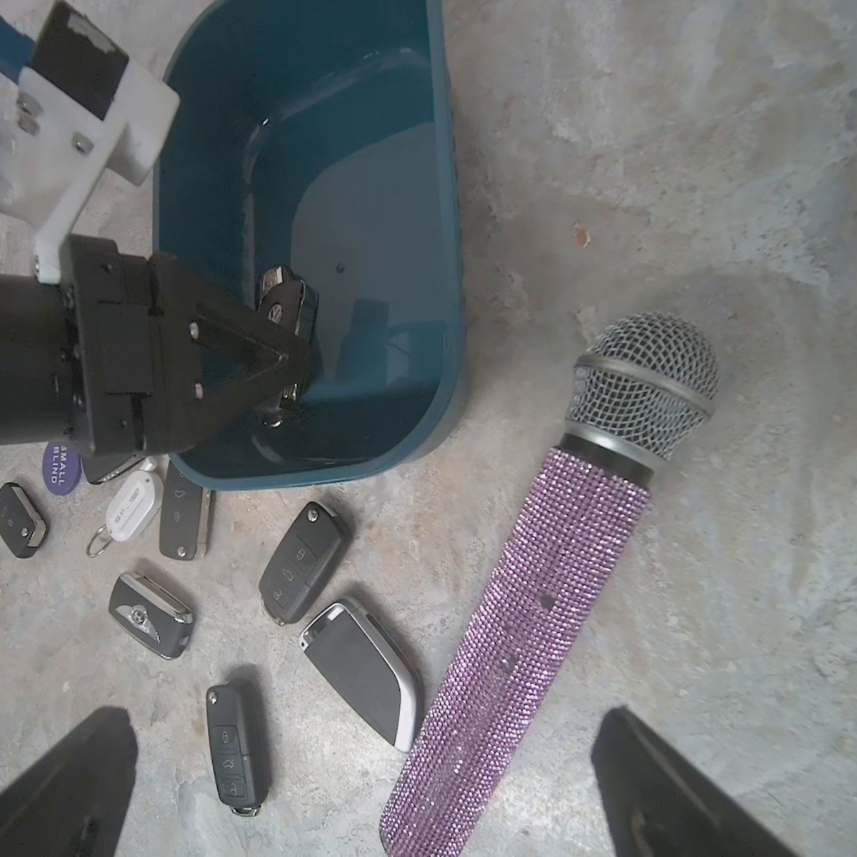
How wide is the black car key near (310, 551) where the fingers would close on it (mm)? Approx. 35 millimetres
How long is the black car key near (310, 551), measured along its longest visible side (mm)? Approx. 68 millimetres
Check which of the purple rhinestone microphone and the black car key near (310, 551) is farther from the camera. The black car key
